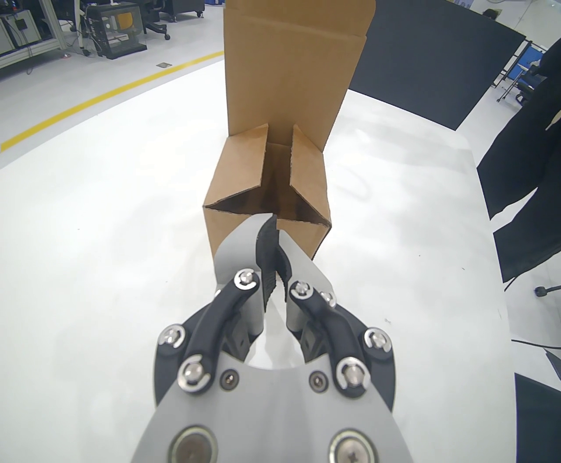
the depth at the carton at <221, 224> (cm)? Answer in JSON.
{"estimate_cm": 13.3}

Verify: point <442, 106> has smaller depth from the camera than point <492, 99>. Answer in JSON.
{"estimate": true}

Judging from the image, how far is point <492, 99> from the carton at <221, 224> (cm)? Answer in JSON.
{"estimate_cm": 585.1}

